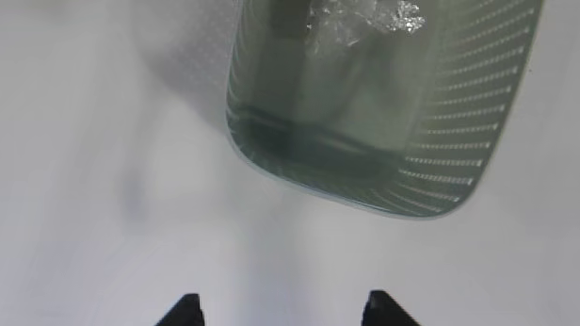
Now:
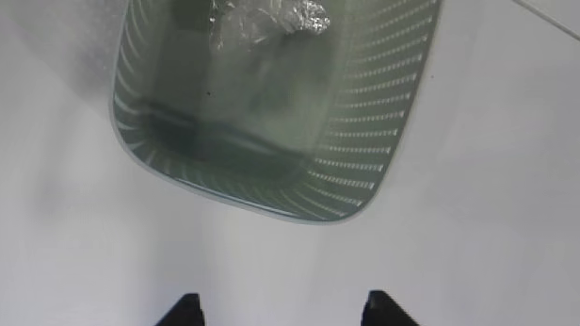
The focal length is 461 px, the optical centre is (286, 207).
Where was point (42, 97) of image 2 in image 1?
[156, 106]
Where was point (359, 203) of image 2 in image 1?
[456, 198]
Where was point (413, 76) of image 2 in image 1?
[514, 69]
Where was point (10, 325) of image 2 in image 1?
[128, 310]
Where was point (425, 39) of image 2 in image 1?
[526, 30]
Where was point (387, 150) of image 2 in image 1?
[486, 144]
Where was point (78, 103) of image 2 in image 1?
[186, 110]
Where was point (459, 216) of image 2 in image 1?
[562, 216]
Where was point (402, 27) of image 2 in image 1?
[500, 21]
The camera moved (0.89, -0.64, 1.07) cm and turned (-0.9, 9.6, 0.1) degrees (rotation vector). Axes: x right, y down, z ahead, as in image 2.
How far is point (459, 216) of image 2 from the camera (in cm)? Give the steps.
Match in image 1: (562, 216)
Lens distortion: small
With the camera's turn undone = (562, 216) rotated by (0.9, -9.6, -0.1) degrees = (466, 208)
Parallax in y = 208 - 216 = -8 px, too small to triangulate
Depth by eye ≈ 38.5 cm
